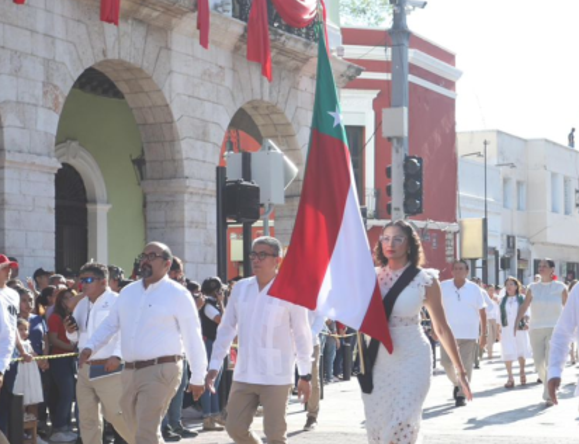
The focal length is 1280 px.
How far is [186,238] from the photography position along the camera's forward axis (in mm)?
19314

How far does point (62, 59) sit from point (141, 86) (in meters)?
2.07

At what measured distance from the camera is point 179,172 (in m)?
19.2

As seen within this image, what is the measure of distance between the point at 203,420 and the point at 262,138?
9.86 m

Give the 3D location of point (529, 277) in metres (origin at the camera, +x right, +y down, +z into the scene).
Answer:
(10.29, 2.37, 54.41)

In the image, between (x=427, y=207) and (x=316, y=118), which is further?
(x=427, y=207)

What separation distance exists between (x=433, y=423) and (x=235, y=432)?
585 cm

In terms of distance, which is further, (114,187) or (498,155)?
(498,155)

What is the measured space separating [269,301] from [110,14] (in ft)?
30.6

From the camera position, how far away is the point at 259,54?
817 inches

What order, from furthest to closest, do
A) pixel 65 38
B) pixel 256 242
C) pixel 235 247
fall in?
pixel 235 247, pixel 65 38, pixel 256 242

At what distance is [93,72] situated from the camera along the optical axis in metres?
20.4

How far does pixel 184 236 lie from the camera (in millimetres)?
19301

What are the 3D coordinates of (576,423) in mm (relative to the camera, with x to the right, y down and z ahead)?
(3100, 2173, 13567)

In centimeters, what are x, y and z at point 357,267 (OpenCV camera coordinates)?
(46, 31, 855)

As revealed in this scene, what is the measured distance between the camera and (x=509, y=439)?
12.3 meters

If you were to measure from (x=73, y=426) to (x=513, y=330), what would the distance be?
340 inches

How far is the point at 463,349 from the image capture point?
1727 centimetres

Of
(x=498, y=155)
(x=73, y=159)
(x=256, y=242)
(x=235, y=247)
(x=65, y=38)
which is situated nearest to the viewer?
(x=256, y=242)

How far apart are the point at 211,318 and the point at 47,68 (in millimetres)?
4540

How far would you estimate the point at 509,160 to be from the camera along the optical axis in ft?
177

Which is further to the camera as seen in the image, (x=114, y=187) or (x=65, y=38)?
(x=114, y=187)

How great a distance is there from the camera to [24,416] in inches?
472
